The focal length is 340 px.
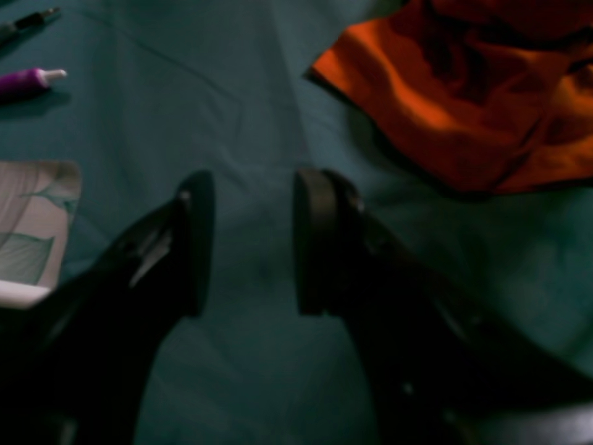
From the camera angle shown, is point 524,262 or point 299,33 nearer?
point 524,262

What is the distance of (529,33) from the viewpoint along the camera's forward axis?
22.4cm

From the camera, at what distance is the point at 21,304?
0.625 ft

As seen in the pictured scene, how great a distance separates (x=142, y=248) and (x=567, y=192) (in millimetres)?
259

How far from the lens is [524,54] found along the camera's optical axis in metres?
0.223

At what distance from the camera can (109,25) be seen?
0.940ft

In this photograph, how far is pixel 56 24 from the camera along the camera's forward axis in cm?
28.8

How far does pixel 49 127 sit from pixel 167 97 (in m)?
0.096

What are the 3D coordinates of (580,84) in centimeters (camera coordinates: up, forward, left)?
(9.4, 24.5, -19.3)

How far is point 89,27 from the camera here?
286mm

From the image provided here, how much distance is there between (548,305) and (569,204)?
0.224 feet

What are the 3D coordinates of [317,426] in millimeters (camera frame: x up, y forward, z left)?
(-109, 180, -11)

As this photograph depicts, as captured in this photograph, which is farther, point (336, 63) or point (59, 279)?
point (336, 63)

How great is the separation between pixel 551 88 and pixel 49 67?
0.375m

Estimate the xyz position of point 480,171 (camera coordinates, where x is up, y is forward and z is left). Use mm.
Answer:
(32, 220, -114)

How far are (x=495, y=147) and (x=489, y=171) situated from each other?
0.049 feet

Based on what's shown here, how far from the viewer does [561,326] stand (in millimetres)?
200

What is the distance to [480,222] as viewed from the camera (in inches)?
8.71

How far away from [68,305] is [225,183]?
0.177 metres

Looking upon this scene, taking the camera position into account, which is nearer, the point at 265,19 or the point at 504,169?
the point at 504,169

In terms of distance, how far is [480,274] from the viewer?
20.9 cm
